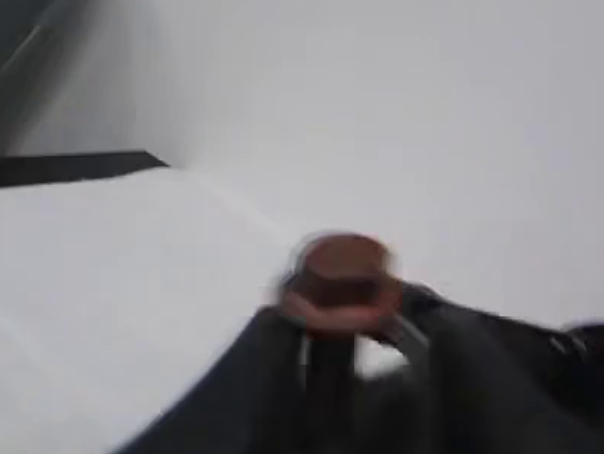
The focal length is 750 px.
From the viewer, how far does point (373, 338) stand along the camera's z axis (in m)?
0.114

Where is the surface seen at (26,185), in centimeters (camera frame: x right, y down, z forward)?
(-24.8, -3.9, 69.8)

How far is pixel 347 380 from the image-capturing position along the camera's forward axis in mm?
119

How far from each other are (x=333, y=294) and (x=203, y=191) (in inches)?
29.68

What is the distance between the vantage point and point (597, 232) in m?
0.667

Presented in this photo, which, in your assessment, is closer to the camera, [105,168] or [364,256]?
[364,256]

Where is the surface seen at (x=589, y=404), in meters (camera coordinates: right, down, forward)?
(0.065, 0.040, 0.169)

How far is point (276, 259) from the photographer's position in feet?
2.523

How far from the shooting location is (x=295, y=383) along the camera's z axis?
0.114 metres

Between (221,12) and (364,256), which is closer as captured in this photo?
(364,256)

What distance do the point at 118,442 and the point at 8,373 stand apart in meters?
0.080

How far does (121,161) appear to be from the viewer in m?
0.848

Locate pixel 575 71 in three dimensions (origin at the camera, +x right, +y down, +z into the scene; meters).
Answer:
(0.245, -0.139, 0.647)

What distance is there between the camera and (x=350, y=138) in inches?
30.57

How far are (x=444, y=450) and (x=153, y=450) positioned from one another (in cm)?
4.7

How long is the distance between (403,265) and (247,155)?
21.8 centimetres

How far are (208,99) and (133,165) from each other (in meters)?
0.111

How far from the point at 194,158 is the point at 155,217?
15.3 centimetres

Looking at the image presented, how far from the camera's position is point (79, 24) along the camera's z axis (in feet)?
3.057

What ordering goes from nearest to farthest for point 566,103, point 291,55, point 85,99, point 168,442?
1. point 168,442
2. point 566,103
3. point 291,55
4. point 85,99

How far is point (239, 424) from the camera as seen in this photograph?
86 mm

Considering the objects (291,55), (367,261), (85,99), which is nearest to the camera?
(367,261)

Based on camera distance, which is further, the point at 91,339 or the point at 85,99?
the point at 85,99
